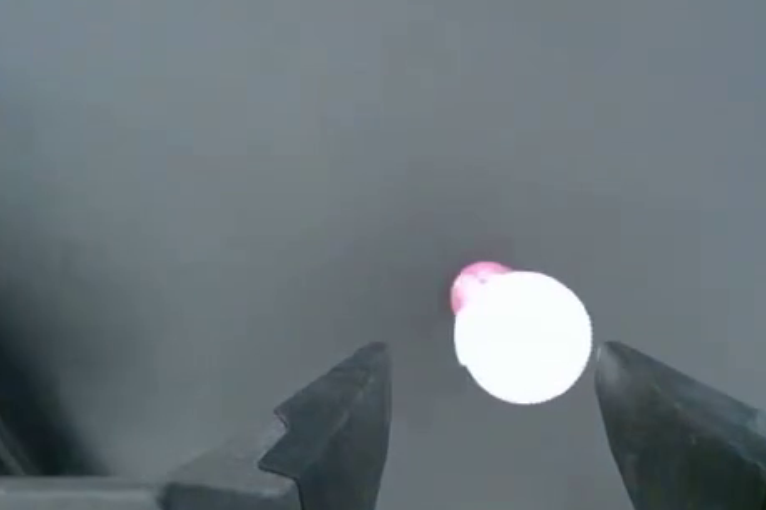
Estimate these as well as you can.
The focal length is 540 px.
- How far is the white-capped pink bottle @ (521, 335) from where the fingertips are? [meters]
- My estimate: 0.017 meters.
